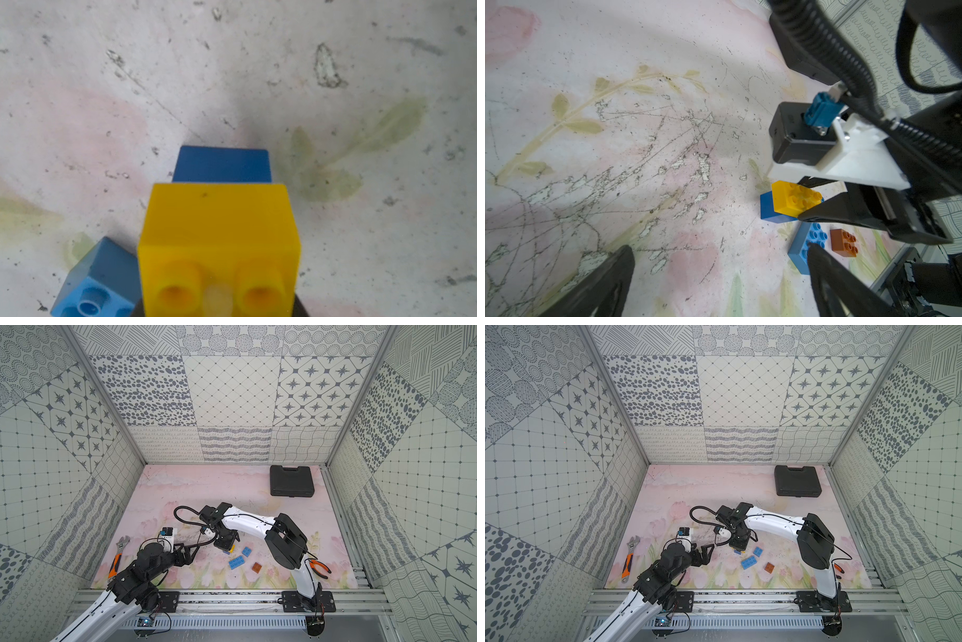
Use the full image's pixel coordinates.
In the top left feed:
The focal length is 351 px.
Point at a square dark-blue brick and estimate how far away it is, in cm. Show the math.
Location: (223, 165)
Edge pixels: (176, 164), (270, 165)
Span in the image = √((270 - 176)² + (165 - 164)²) = 94 px
True span ≈ 3.2 cm
Depth = focal length · true span / span in the image = 351 · 3.2 / 94 = 11.9 cm
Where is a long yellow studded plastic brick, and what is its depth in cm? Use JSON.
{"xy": [219, 226], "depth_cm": 7.4}
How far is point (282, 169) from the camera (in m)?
0.128
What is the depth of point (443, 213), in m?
0.132
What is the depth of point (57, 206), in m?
0.144
